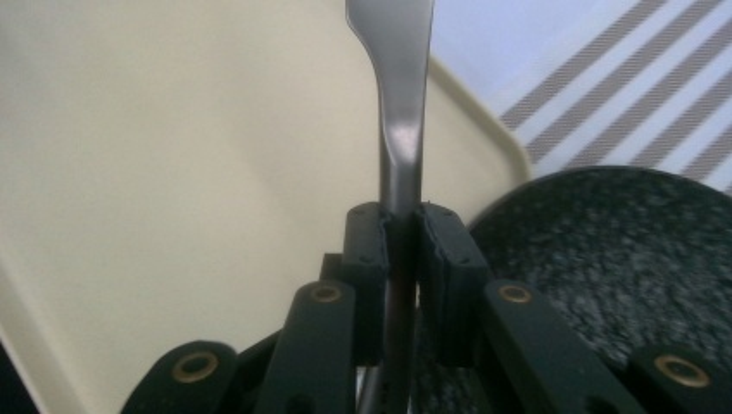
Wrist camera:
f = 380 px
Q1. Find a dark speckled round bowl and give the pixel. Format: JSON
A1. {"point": [622, 259]}

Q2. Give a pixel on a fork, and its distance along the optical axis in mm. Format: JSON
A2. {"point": null, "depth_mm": null}

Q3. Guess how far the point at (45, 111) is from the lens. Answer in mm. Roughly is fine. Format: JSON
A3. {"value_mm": 224}

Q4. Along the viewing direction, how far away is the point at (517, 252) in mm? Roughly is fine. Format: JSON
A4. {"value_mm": 182}

